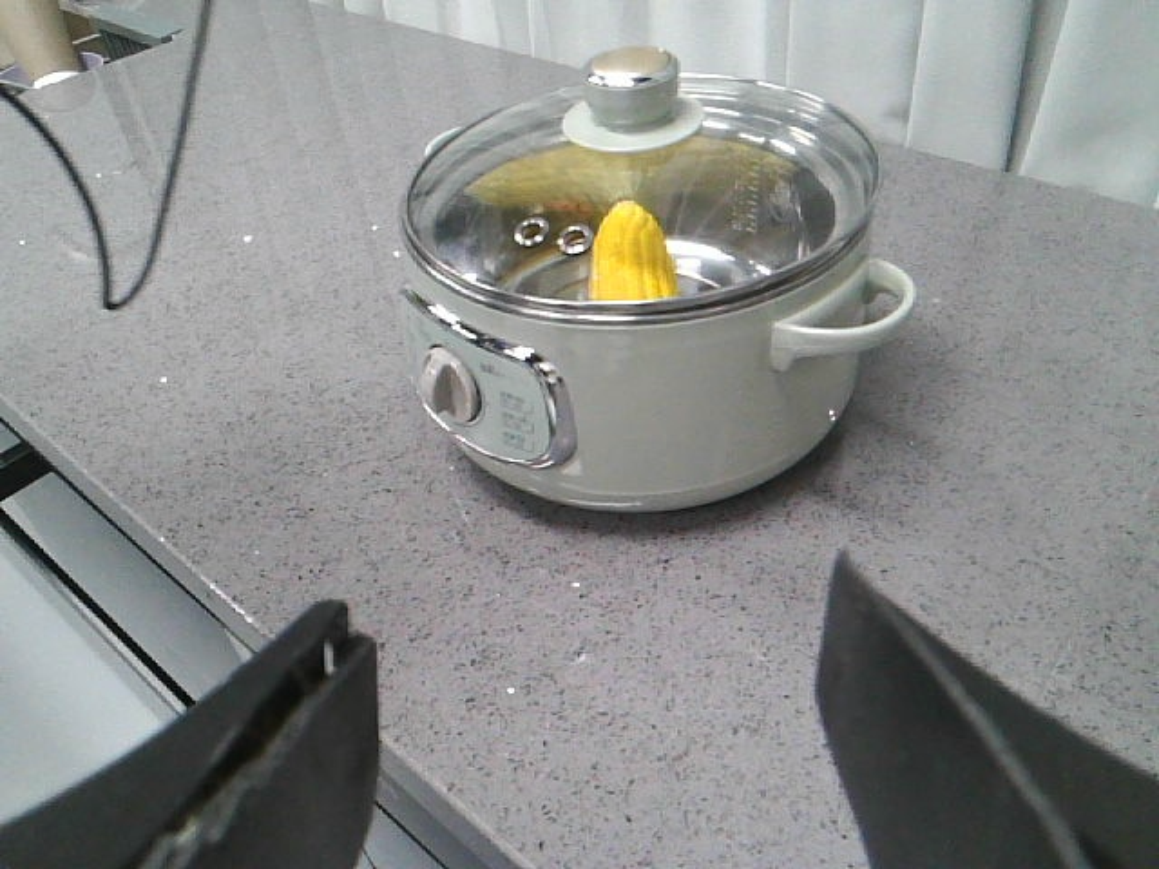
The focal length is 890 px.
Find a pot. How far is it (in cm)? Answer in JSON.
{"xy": [602, 402], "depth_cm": 39.1}
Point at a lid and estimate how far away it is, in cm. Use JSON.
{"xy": [609, 145], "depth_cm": 41.6}
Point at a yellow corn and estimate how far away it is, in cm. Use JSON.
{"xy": [634, 270], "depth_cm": 47.7}
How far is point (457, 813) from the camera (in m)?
0.358
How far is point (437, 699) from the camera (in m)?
0.394
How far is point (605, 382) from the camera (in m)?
0.385
